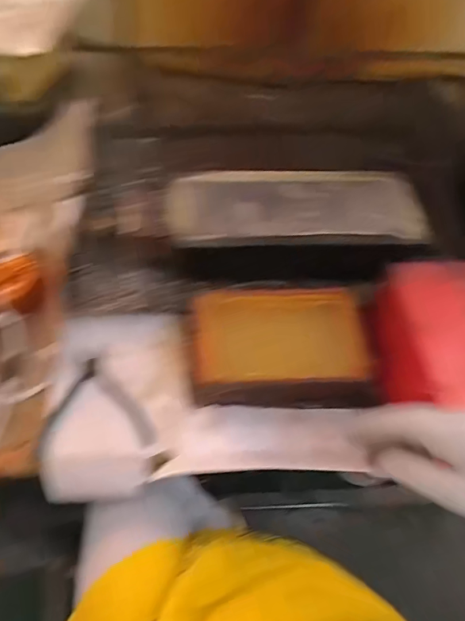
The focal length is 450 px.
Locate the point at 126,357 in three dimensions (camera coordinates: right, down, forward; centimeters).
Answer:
(-13.6, 6.1, 56.9)

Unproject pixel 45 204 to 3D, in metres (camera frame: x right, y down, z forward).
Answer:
(-0.273, -0.153, 0.659)

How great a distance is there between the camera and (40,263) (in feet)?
1.96

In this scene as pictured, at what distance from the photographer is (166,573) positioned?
0.45 metres

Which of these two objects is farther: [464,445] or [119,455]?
[119,455]

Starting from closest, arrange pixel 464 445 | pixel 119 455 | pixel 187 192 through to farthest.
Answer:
pixel 464 445, pixel 119 455, pixel 187 192

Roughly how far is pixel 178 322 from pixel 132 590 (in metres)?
0.31

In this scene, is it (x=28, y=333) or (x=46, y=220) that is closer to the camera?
(x=28, y=333)

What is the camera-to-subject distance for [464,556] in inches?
23.27

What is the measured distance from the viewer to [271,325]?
1.888 ft

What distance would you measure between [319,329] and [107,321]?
0.28m

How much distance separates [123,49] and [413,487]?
2.809ft

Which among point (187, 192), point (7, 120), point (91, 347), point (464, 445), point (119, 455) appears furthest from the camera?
point (7, 120)

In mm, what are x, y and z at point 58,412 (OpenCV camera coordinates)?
(-206, 121, 520)

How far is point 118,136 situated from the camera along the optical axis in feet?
2.73

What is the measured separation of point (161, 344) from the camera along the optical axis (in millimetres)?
578

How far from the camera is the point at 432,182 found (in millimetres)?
753

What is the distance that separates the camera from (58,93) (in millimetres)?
830

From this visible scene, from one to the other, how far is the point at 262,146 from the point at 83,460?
59.3 cm

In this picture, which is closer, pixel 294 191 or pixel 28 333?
pixel 28 333

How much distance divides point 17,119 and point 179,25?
0.33 meters

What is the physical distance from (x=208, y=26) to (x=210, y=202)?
0.40 m

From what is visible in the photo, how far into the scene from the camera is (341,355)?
543 mm
